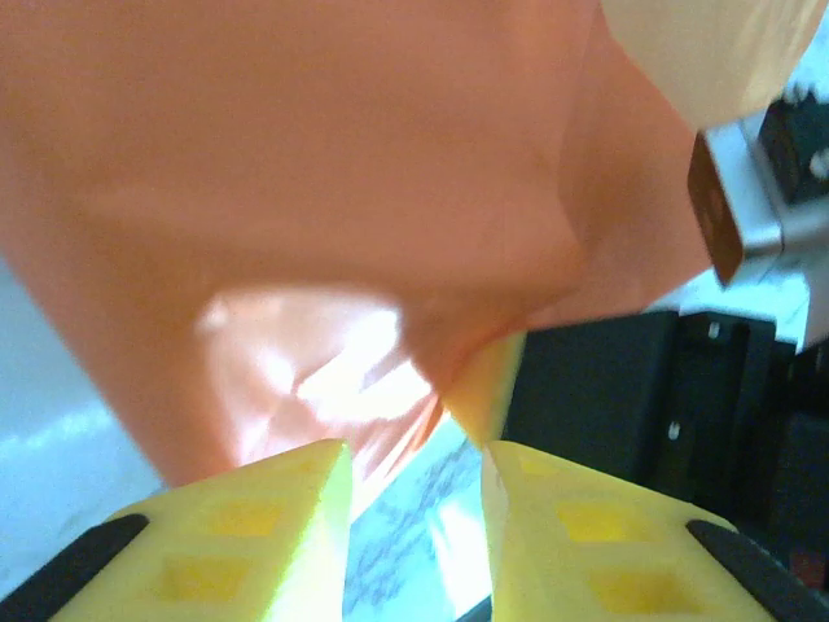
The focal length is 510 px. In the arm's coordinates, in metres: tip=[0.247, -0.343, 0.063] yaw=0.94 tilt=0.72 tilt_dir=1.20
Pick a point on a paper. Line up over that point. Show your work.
Paper: pixel (324, 195)
Going straight down, the gripper lands at: (294, 372)
Offset right in the picture ≈ 0.011 m
Offset up in the picture ≈ 0.045 m
Picture right, in the arm's axes = (cos(yaw), sin(yaw)) = (cos(0.94), sin(0.94)) = (0.590, 0.808)
Picture up, in the arm's axes = (-sin(yaw), cos(yaw)) = (-0.808, 0.590)
Move = offset right × picture right + offset up × picture up = 0.011 × (0.590, 0.808) + 0.045 × (-0.808, 0.590) = (-0.030, 0.035) m
Target = tip + move = (0.247, -0.343) + (-0.030, 0.035) = (0.217, -0.308) m
Length of the move = √((-0.030)² + 0.035²) = 0.046 m
Lined up before the move (within 0.02 m)? 0.046 ≥ 0.02, so no
